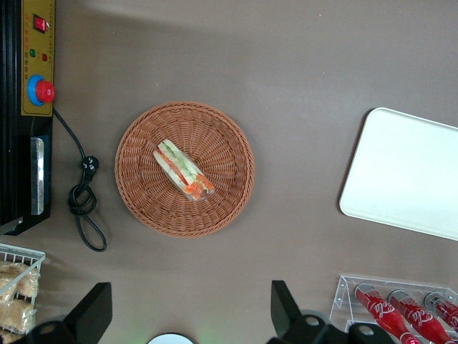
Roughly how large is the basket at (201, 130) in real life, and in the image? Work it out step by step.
Physical size ~ 29.3 cm
Opposite edges: (115, 169), (254, 169)
Apparent size = 254 - 115 = 139 px
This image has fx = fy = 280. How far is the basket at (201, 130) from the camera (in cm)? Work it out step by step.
Depth = focal length * physical size / apparent size = 280 * 29.3 / 139 = 59.0 cm
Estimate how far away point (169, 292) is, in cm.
69.4
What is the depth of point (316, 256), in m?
0.698
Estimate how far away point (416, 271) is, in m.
0.719
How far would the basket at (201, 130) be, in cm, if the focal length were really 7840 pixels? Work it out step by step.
Depth = focal length * physical size / apparent size = 7840 * 29.3 / 139 = 1652.6 cm
